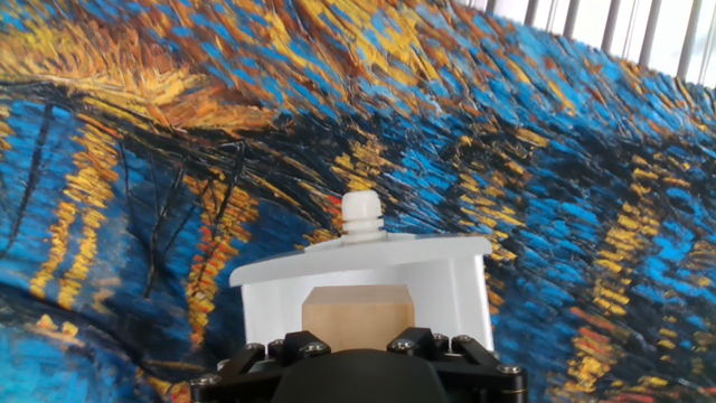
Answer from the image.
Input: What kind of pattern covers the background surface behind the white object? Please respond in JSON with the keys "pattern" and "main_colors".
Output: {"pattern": "painterly brushstrokes", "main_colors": ["blue", "orange", "yellow", "black"]}
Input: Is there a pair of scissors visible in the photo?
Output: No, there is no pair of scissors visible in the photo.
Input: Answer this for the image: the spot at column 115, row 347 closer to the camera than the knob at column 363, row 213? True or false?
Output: false
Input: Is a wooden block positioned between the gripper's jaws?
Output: Yes, it is.
